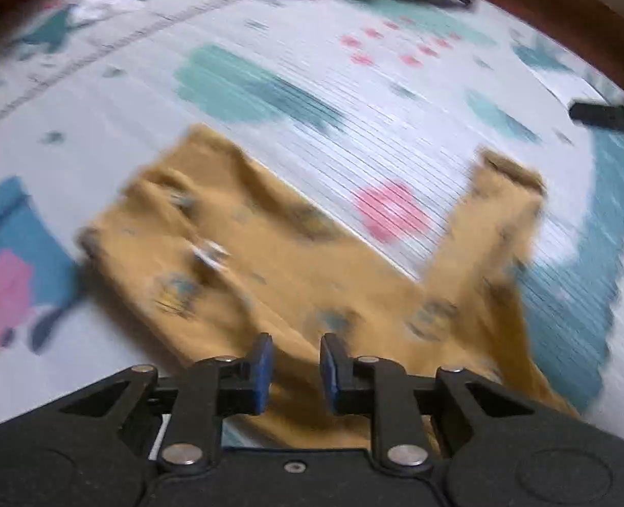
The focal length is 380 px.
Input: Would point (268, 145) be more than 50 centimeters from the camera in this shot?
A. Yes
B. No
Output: B. No
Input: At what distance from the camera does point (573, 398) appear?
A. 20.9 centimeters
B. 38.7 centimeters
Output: A. 20.9 centimeters
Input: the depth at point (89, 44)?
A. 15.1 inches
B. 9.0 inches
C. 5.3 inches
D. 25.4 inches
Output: A. 15.1 inches
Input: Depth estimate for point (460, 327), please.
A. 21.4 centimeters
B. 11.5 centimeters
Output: A. 21.4 centimeters
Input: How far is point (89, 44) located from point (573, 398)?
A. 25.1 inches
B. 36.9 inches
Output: A. 25.1 inches
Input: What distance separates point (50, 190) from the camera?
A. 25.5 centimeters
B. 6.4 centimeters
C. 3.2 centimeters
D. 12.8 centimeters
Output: A. 25.5 centimeters
